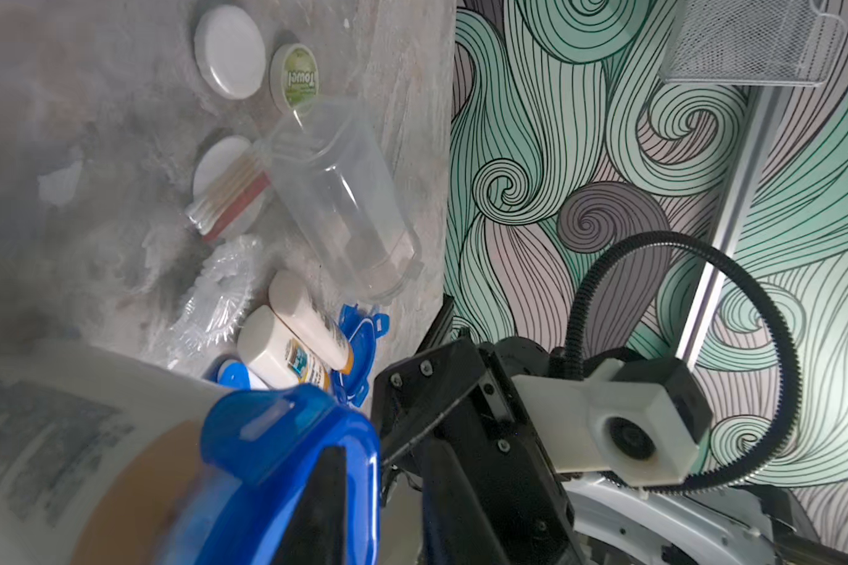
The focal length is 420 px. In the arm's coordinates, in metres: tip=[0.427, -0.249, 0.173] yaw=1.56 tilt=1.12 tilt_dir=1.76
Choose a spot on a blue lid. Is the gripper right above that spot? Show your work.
Blue lid: pixel (266, 432)
Going straight down, the gripper lands at: (293, 419)
Offset right in the image ~ -0.006 m
Offset up in the image ~ 0.000 m
Image right, in the arm's axes = (cos(yaw), sin(yaw)) = (cos(1.56), sin(1.56)) = (0.011, 1.000)
Image up, in the arm's axes = (-sin(yaw), cos(yaw)) = (-1.000, 0.011)
Move = offset right * image right + offset up * image up = -0.006 * (0.011, 1.000) + 0.000 * (-1.000, 0.011) = (0.000, -0.006) m
New position = tip + move = (0.427, -0.249) + (0.000, -0.006) = (0.427, -0.255) m
Length of the move = sqrt(0.000**2 + (-0.006)**2) = 0.006 m
Lined up (within 0.02 m)? 0.006 < 0.02, so yes
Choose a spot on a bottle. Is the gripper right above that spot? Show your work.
Bottle: pixel (290, 300)
Going straight down, the gripper lands at: (293, 419)
Offset right in the image ~ 0.147 m
Offset up in the image ~ -0.060 m, ignoring height (the point only appears above the landing spot because of the viewpoint)
Image right, in the arm's axes = (cos(yaw), sin(yaw)) = (cos(1.56), sin(1.56)) = (0.011, 1.000)
Image up, in the arm's axes = (-sin(yaw), cos(yaw)) = (-1.000, 0.011)
Move = offset right * image right + offset up * image up = 0.147 * (0.011, 1.000) + (-0.060) * (-1.000, 0.011) = (0.062, 0.146) m
New position = tip + move = (0.427, -0.249) + (0.062, 0.146) = (0.489, -0.103) m
Length of the move = sqrt(0.062**2 + 0.146**2) = 0.159 m
Lined up (within 0.02 m)? 0.159 >= 0.02, so no
